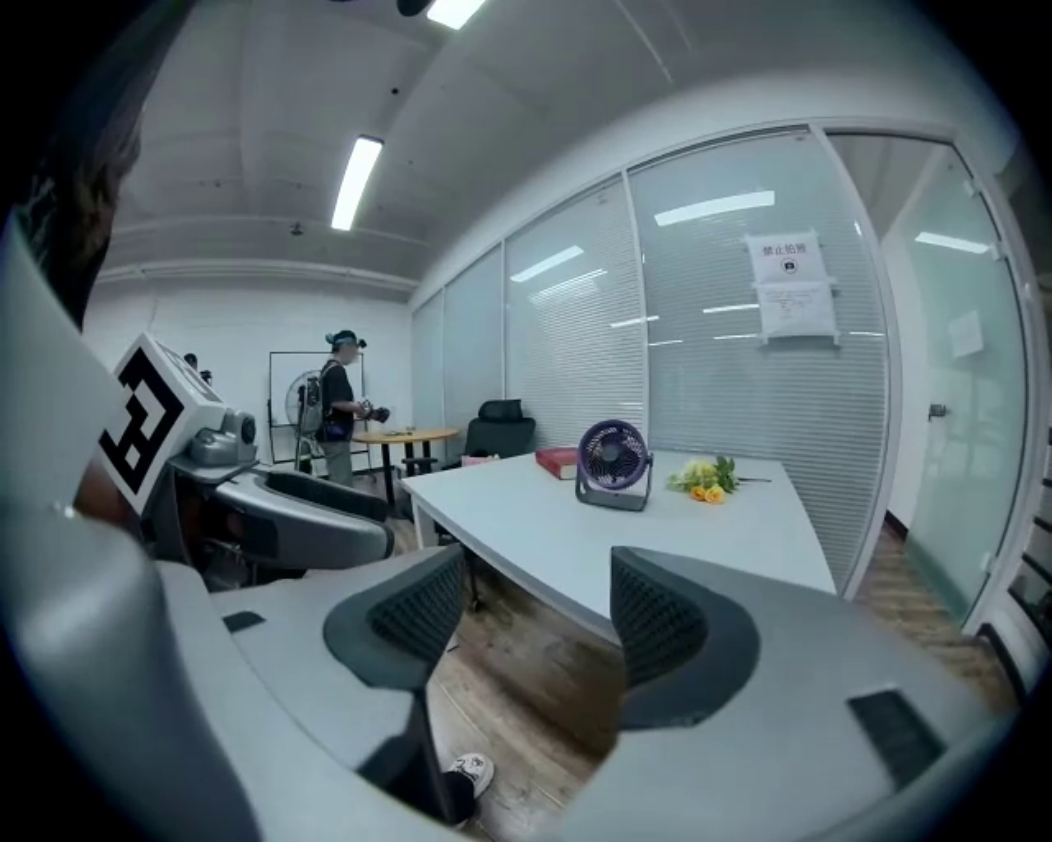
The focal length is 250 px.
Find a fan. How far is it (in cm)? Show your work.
Location: (612, 451)
Opposite edges: (577, 462), (650, 466)
Apparent size = sqrt((650 - 577)^2 + (466 - 462)^2) = 73 px
Real size: about 16.6 cm
Distance = focal length * real size / apparent size = 250 * 16.6 / 73 = 56.8 cm
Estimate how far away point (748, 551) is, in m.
0.303
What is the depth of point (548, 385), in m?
1.654
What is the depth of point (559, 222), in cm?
145.5
